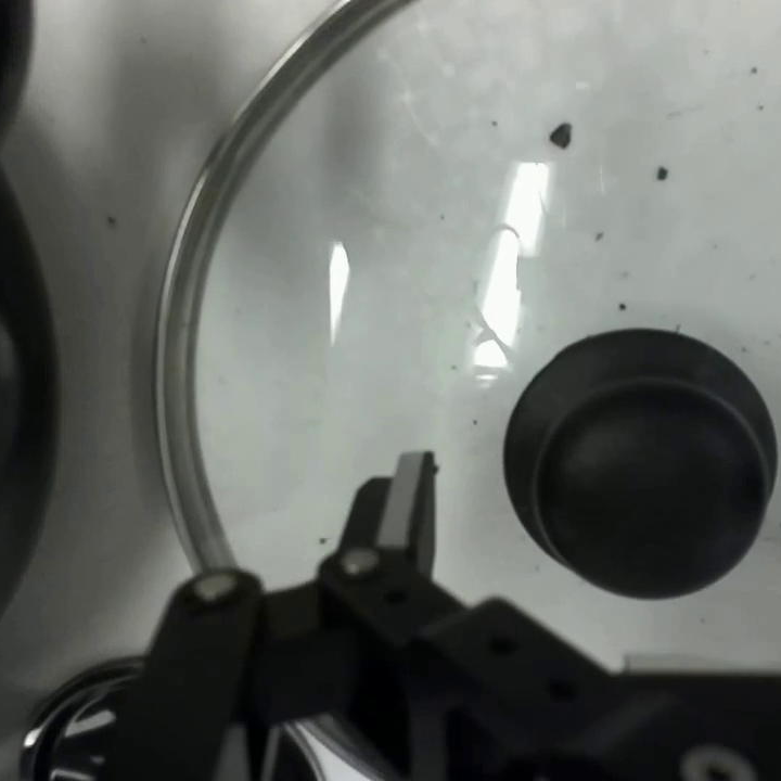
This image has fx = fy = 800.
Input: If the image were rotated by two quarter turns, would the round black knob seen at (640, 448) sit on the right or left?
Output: left
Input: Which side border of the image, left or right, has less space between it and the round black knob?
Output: right
